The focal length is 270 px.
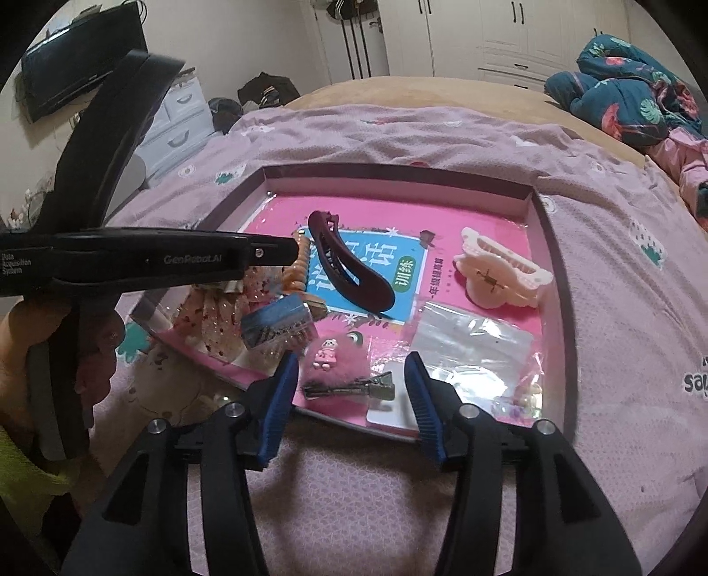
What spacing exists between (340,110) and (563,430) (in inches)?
25.97

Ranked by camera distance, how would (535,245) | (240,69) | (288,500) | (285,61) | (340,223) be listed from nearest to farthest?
(288,500), (535,245), (340,223), (240,69), (285,61)

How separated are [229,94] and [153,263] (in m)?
2.33

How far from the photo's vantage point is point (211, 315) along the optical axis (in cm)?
17.6

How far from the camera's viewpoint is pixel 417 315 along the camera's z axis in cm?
17.8

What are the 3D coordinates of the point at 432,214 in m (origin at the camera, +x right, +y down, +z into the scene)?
(0.078, -0.074, 0.247)

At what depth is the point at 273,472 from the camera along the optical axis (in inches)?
4.75

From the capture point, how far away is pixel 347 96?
0.80 meters

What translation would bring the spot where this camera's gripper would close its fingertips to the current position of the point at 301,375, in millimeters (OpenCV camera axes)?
(-28, 9, 11)

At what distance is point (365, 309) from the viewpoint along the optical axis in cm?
18.7

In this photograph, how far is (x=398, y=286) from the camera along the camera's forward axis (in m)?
0.20

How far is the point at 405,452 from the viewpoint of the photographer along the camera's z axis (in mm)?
123

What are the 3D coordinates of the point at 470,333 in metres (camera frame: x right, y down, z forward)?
(0.069, 0.024, 0.145)

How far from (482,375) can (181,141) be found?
5.129 ft

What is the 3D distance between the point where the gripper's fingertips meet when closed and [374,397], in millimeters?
20

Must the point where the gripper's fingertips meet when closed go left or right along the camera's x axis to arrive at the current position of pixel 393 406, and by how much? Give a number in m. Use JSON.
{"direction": "right", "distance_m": 0.021}

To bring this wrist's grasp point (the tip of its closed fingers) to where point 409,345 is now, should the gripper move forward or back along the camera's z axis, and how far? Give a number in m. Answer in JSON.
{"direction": "forward", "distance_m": 0.037}

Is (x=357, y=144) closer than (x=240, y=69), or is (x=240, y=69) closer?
(x=357, y=144)

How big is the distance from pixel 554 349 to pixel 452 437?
11.5cm

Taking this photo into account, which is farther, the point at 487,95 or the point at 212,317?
the point at 487,95

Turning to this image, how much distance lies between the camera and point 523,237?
21.3 cm

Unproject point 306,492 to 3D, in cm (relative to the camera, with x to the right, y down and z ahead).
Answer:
(-2.3, 10.5, 11.2)

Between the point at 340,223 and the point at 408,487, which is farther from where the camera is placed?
the point at 340,223

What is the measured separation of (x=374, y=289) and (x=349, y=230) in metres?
0.09

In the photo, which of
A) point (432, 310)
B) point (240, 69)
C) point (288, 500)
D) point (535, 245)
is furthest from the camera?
point (240, 69)

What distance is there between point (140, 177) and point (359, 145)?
1.13 meters

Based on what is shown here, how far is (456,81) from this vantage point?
3.203ft
